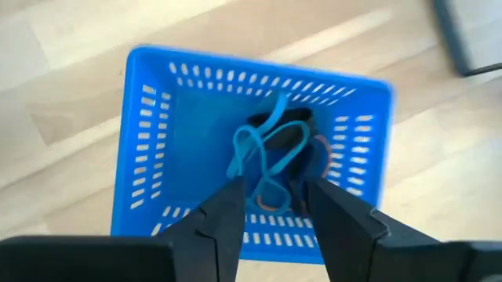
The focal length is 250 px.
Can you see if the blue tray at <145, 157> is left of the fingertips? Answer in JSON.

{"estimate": true}

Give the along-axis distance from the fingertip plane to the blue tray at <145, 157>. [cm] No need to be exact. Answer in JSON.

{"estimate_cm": 5}

